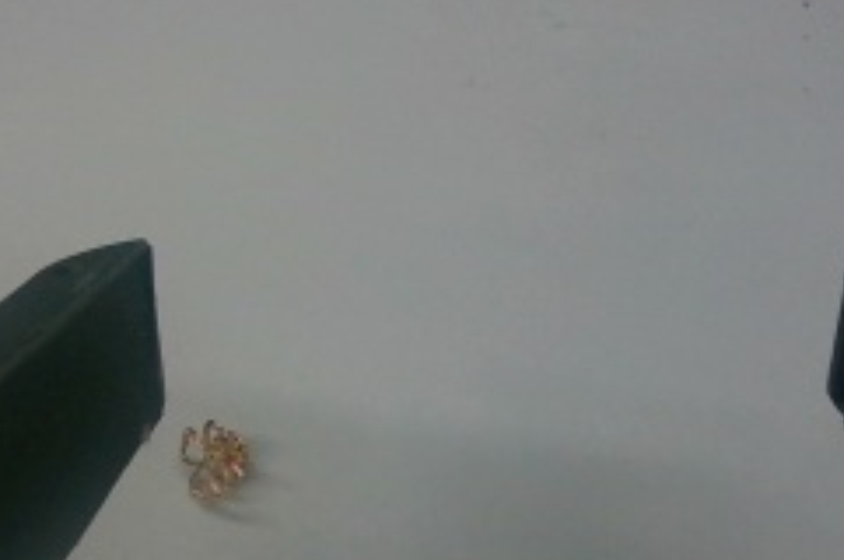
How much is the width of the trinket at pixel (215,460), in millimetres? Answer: 14 mm
